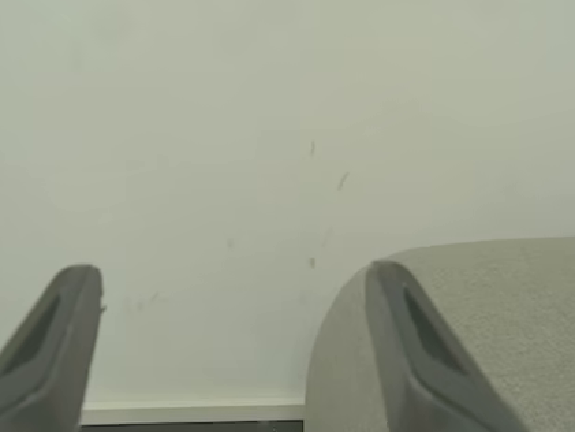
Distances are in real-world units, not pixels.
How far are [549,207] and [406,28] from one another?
24.5cm

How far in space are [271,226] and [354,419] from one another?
1.001 ft

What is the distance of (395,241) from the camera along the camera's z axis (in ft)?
2.338

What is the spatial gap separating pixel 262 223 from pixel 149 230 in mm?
122

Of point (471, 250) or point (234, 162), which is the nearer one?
point (471, 250)

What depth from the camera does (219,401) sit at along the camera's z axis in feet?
2.563

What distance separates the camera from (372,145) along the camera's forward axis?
26.95 inches

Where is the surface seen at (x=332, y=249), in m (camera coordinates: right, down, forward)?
(0.049, 0.036, 0.721)

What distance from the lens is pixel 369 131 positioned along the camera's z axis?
2.230ft

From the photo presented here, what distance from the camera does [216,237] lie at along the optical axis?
0.711 m

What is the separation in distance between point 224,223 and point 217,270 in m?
0.055

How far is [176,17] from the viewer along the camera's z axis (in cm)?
63.7

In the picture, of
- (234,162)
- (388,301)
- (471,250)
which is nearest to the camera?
(388,301)

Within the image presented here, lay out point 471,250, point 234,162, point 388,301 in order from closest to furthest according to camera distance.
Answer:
point 388,301
point 471,250
point 234,162

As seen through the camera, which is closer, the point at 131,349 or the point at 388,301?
the point at 388,301

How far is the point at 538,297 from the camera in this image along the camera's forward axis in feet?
1.505

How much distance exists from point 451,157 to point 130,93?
0.330m

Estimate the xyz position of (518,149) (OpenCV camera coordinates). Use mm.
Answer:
(234, -67, 691)

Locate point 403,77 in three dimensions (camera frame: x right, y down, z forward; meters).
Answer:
(0.113, -0.135, 0.664)

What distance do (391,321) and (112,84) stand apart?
1.992 ft

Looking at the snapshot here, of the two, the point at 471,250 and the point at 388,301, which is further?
the point at 471,250

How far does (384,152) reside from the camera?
2.253ft

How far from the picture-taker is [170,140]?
26.58 inches
